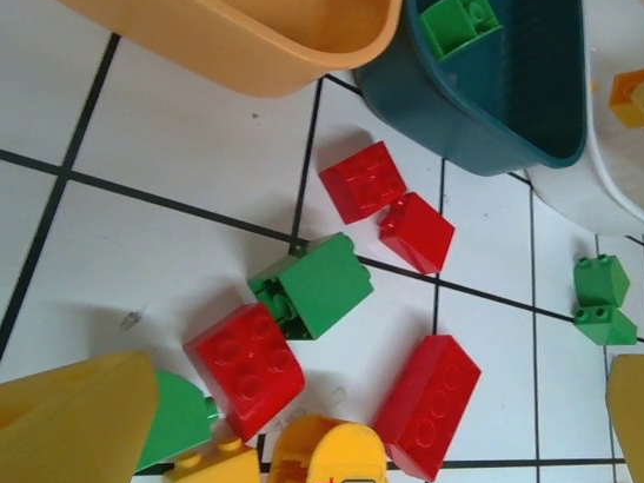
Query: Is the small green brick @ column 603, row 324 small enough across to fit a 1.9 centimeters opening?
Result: nope
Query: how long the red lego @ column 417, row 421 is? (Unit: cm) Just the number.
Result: 6.7
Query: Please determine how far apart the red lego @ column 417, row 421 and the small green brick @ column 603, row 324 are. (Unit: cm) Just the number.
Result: 19.8
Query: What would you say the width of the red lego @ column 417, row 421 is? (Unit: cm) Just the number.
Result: 3.8
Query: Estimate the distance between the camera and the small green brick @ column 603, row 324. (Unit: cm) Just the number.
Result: 34.9
